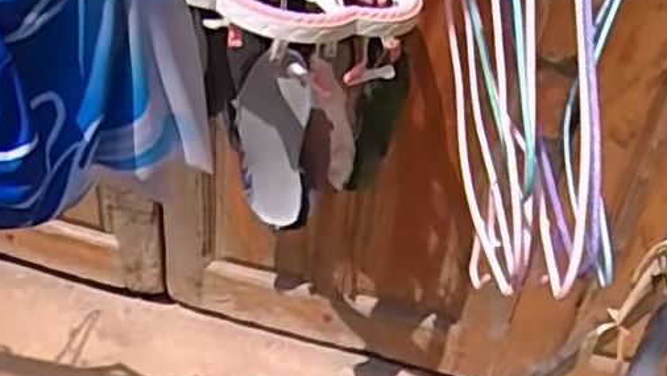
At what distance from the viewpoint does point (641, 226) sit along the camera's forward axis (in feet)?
4.117

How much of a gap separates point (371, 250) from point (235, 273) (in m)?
0.260

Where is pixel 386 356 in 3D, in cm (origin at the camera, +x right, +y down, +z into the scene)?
(9.7, 31.3, 154.0)

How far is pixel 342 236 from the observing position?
1420mm

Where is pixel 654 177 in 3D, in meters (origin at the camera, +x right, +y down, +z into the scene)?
(0.455, -0.013, 1.221)

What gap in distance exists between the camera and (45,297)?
1636 mm

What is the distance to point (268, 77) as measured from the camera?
988 mm

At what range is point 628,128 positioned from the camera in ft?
3.892

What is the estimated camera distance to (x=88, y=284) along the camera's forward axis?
1.640 m

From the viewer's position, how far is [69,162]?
24.24 inches

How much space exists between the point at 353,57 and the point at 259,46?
125 millimetres

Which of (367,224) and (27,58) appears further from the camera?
(367,224)

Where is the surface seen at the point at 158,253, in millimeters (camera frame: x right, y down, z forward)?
(-322, 122, 1514)

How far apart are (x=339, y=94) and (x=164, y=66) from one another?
385mm

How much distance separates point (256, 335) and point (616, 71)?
0.817 metres

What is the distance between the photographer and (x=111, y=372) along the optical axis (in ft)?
4.954

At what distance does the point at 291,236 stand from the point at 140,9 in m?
0.836

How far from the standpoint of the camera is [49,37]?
23.23 inches

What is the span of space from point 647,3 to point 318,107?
406mm
